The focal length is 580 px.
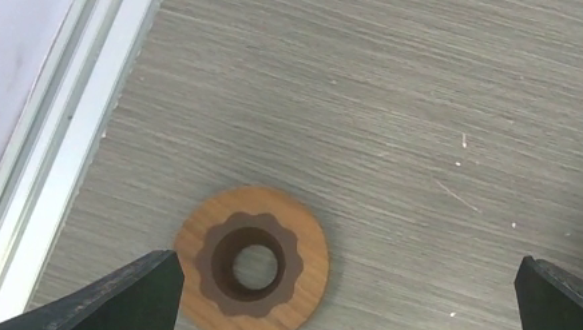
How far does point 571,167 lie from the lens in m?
0.378

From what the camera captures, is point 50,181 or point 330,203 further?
point 50,181

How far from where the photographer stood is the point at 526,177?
0.380 metres

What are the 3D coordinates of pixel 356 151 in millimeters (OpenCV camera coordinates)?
(46, -9, 400)

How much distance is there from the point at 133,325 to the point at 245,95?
311 mm

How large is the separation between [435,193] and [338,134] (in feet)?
0.256

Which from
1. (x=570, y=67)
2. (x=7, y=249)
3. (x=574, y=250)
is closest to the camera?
(x=574, y=250)

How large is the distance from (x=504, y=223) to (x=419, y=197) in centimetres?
6.0

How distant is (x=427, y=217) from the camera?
15.04 inches

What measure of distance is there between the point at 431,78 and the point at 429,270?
13.7cm

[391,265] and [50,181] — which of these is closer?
[391,265]

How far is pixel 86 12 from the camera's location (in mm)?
479

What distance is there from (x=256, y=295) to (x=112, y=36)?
0.230m

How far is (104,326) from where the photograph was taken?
108 millimetres

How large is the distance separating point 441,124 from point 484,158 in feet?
0.123

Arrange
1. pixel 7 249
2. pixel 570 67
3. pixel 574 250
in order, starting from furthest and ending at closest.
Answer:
pixel 7 249
pixel 570 67
pixel 574 250

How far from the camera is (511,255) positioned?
14.49 inches

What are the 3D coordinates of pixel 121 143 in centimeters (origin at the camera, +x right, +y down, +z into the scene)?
(-11.8, -1.4, 42.3)

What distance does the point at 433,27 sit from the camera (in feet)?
1.370

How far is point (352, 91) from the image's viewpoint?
16.22 inches

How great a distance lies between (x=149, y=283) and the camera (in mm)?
130

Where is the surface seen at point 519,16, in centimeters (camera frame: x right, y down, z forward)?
(16.7, -10.8, 41.2)

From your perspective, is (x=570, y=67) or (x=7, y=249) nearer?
(x=570, y=67)
